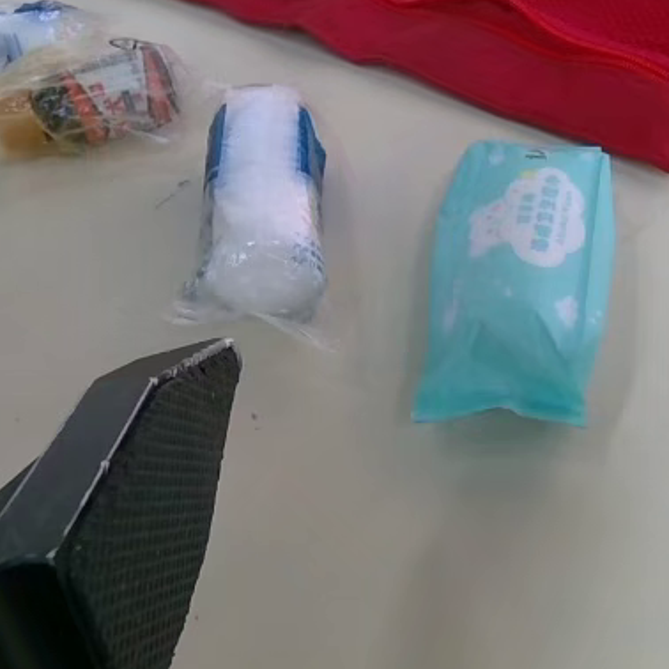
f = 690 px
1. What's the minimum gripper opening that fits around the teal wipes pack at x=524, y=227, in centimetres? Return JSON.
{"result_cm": 4}
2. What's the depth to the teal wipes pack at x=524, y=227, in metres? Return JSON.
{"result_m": 0.18}
